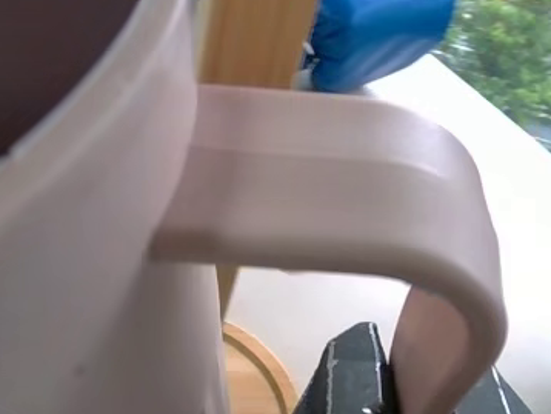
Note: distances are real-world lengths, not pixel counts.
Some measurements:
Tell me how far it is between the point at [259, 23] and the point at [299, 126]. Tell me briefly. Around 0.080 meters, point to point.
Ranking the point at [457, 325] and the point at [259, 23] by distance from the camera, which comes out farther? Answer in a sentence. The more distant is the point at [259, 23].
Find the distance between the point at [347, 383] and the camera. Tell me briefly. Somewhere near 0.071 meters.
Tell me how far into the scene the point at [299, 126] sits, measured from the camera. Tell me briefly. Looks like 0.064 meters.
